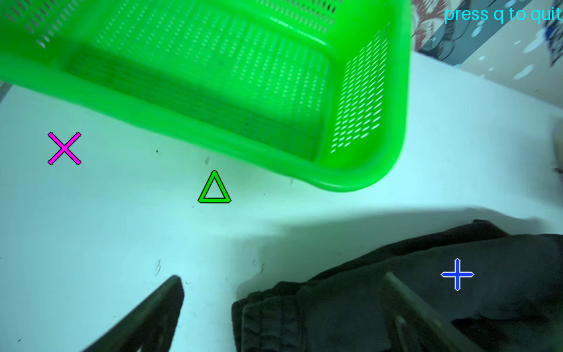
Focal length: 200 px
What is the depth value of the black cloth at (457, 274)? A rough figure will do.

Looks like 7 inches.

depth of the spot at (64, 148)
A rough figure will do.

Estimated at 8 inches.

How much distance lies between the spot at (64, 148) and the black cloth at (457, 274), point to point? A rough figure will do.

Around 16 inches.

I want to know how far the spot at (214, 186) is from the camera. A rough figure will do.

The depth is 9 inches.

